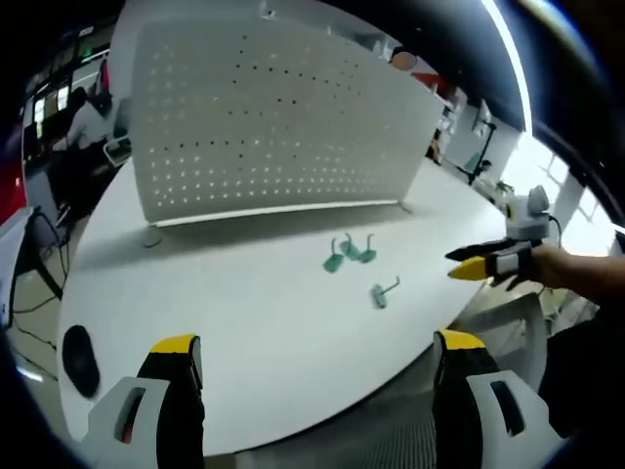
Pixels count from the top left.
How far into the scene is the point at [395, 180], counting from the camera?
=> 559 mm.
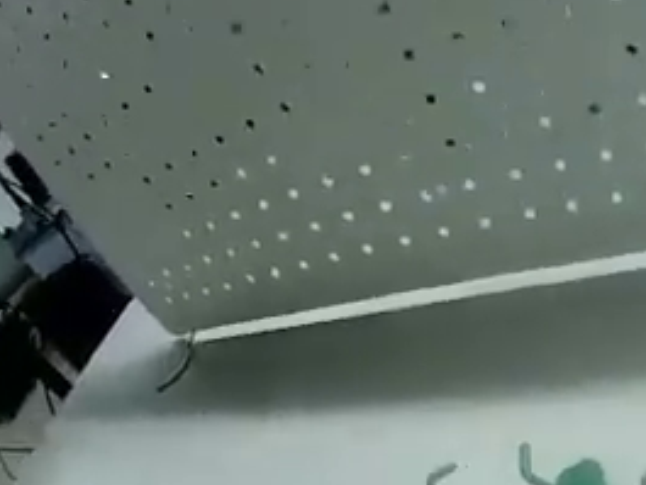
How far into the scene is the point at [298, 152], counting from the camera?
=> 296 mm.
